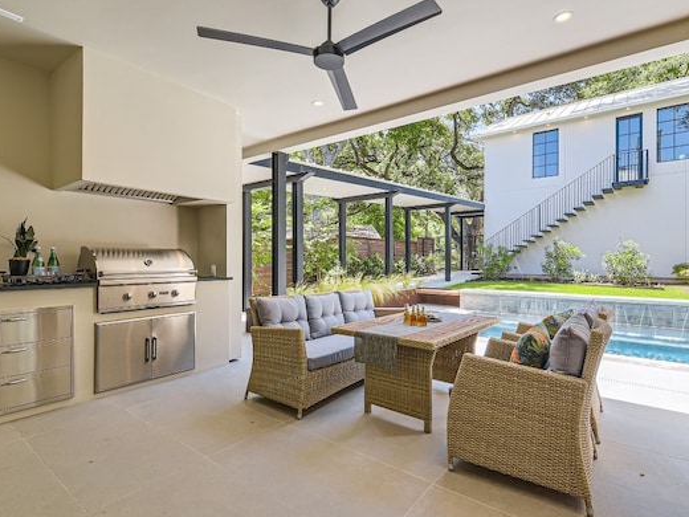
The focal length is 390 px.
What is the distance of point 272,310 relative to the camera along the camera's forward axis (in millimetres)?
3719

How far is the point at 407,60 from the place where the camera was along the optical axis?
364 centimetres

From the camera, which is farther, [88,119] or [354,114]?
[354,114]

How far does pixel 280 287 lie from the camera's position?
587cm

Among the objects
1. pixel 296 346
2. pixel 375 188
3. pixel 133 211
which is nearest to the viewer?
pixel 296 346

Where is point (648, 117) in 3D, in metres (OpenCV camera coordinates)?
(7.68, -3.56, 9.76)

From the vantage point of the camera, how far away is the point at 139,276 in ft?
13.1

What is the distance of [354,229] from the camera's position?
44.5ft

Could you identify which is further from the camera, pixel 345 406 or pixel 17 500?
pixel 345 406

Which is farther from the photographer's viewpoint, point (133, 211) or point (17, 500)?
point (133, 211)

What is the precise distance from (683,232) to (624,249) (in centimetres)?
139

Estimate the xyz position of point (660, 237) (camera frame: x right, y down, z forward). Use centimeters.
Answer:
(779, -51, 951)

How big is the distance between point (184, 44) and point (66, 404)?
333cm

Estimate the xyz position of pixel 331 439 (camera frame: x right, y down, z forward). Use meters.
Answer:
(-0.09, 1.31, 2.85)

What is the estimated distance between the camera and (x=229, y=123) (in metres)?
4.72

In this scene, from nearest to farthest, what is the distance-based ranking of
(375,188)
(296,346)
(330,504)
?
(330,504) → (296,346) → (375,188)

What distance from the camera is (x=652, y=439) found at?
2805 millimetres

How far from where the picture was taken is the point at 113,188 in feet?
13.3

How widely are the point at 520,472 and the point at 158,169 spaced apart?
13.2ft

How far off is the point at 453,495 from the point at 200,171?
391 cm

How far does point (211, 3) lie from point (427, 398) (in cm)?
332

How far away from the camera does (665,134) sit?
9563 mm

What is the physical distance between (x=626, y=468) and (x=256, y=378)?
2802 millimetres
